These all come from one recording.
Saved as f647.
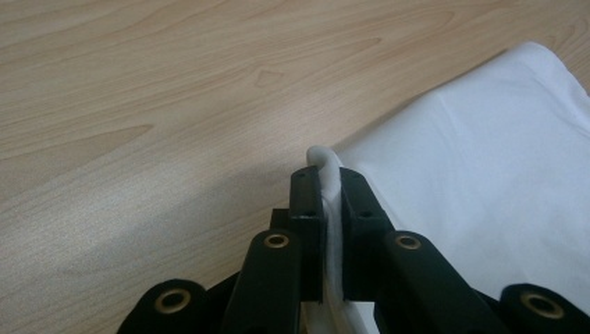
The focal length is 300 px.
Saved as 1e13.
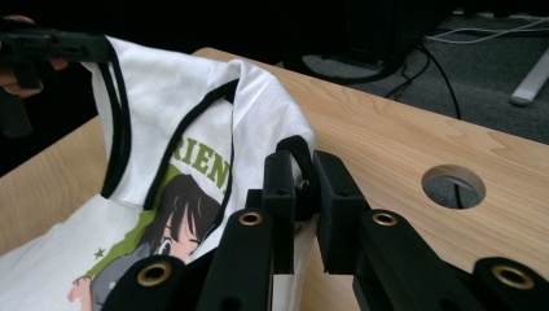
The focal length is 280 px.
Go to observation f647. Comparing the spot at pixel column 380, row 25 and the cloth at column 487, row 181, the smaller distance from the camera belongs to the cloth at column 487, row 181.
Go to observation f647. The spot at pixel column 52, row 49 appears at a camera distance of 0.16m.
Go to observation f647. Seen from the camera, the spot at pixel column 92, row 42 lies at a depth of 0.17m.
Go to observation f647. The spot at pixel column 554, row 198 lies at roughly 0.20m from the camera.
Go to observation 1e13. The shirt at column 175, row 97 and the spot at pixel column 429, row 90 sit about 1.44m from each other.
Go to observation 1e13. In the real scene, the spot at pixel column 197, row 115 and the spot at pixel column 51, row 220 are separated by 0.28m, point to point.
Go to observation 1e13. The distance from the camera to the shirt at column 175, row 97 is 0.26m.
